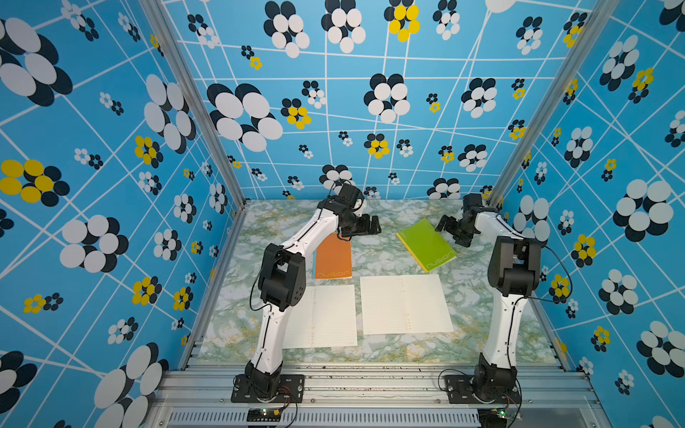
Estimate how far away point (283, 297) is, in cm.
57.3
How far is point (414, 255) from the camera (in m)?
1.041
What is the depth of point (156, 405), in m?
0.741
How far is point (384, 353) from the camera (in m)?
0.817
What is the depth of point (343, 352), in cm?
81.9
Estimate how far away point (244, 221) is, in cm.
117.7
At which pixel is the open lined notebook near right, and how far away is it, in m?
(401, 303), 0.927 m
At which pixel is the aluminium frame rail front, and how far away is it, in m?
(366, 394), 0.749 m
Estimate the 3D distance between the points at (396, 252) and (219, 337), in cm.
69.3
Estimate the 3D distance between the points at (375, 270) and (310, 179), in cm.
49.9
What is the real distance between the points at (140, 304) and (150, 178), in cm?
33.6
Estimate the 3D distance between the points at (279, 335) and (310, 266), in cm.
40.9
